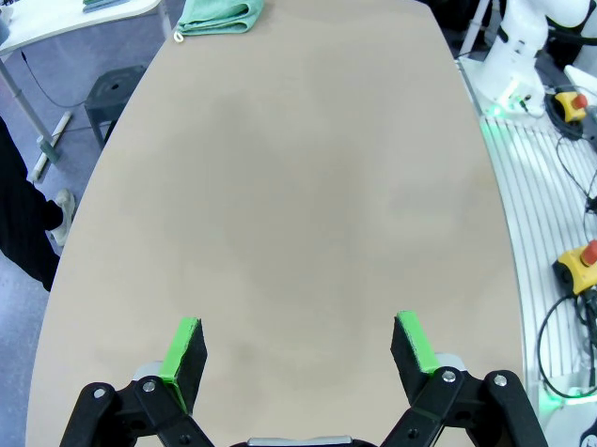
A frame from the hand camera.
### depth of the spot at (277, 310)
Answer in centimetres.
It's about 35.7 cm away.

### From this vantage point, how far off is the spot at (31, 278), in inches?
I'd estimate 49.9 in.

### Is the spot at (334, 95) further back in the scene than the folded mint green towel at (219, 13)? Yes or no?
No.

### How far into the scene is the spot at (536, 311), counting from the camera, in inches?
I'd say 19.2 in.

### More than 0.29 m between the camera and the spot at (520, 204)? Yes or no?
Yes.

